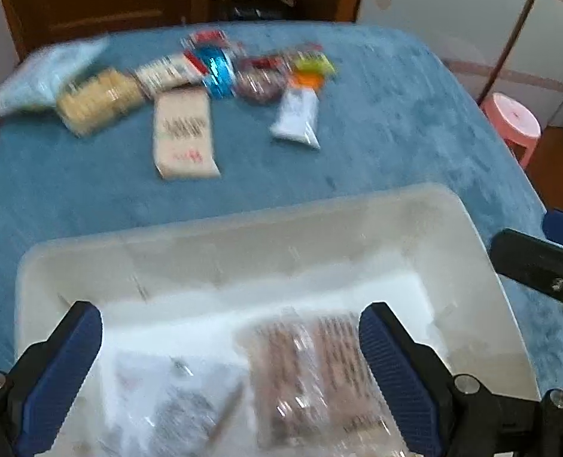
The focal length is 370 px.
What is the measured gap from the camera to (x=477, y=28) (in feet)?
3.48

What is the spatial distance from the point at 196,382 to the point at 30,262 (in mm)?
128

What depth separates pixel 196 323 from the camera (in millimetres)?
271

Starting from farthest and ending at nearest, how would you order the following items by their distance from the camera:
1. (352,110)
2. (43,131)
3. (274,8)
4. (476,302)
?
1. (274,8)
2. (352,110)
3. (43,131)
4. (476,302)

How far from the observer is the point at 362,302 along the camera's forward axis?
11.93 inches

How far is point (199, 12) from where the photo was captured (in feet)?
4.59

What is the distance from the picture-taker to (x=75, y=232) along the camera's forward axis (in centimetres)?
29.0

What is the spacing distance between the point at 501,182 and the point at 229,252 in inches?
14.39

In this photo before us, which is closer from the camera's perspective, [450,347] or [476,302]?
[476,302]

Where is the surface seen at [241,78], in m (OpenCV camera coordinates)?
(-0.043, -0.174, 0.401)

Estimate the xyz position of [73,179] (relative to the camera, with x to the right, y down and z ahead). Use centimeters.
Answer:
(-20.3, -4.8, 31.8)

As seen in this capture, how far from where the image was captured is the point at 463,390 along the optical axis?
0.07 m

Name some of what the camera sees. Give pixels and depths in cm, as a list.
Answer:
- beige box (184,142): 34.5 cm
- cracker pack (100,100): 34.1 cm
- white plastic bin (229,222): 23.4 cm
- grey-printed bag (175,408): 19.7 cm
- blue-covered table (379,139): 41.1 cm
- pink stool (513,124): 115.4 cm

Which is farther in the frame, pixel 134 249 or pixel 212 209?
pixel 212 209

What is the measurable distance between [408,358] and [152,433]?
0.546 ft

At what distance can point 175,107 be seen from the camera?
0.37 metres

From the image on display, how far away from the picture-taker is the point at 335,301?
30.0cm

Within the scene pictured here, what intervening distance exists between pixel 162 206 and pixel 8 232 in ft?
0.51
